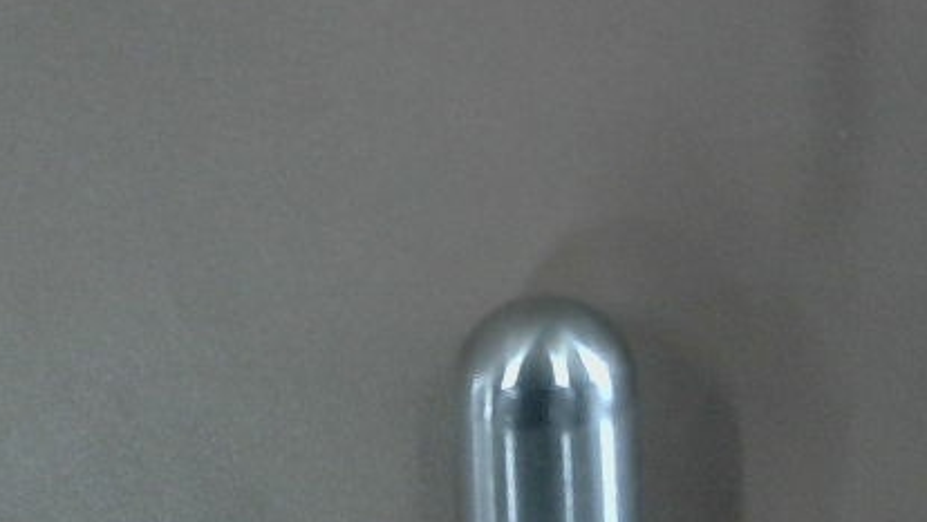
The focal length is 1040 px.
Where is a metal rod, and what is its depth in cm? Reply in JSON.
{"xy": [549, 366], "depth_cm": 15.0}
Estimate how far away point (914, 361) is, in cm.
15.0
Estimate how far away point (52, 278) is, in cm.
17.0
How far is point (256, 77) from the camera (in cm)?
15.8
